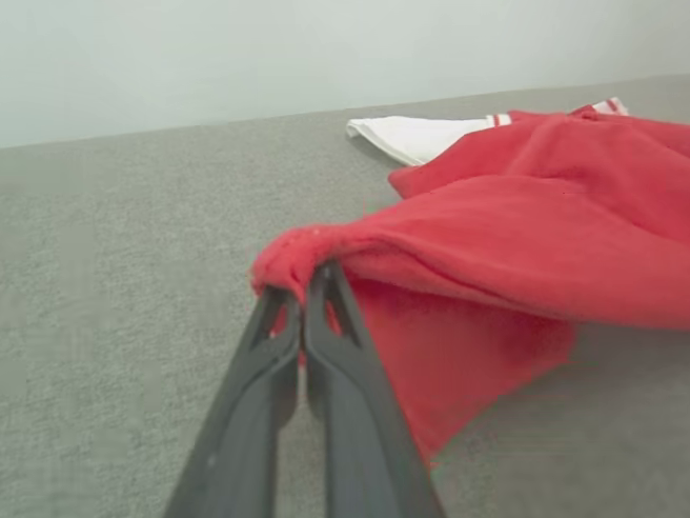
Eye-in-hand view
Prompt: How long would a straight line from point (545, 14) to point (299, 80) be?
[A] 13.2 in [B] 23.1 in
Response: A

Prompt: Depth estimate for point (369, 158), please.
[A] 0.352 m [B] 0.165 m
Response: A

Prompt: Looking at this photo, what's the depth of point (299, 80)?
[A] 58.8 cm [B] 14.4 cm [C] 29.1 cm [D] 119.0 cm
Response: A

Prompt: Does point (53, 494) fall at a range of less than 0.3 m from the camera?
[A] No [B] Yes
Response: B

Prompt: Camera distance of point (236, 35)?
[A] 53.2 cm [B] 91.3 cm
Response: A

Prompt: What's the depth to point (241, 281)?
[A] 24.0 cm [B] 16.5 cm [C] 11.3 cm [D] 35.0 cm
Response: A

